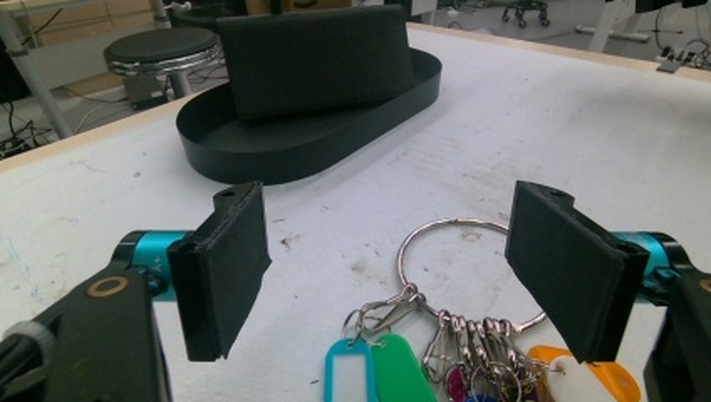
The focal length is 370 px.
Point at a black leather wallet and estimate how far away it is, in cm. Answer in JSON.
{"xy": [314, 61], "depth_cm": 35.5}
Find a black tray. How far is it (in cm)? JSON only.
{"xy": [272, 151], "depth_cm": 26.2}
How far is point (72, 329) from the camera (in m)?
0.05
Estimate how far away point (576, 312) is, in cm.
7.7
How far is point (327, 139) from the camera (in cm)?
28.2
